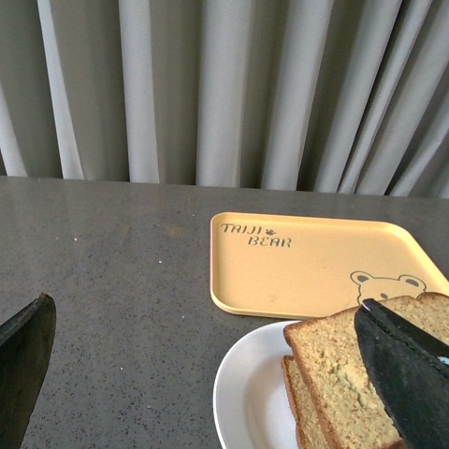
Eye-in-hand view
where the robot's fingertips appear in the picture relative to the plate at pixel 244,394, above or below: above
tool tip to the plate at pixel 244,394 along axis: 13.9 cm
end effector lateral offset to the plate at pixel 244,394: right: 6.0 cm
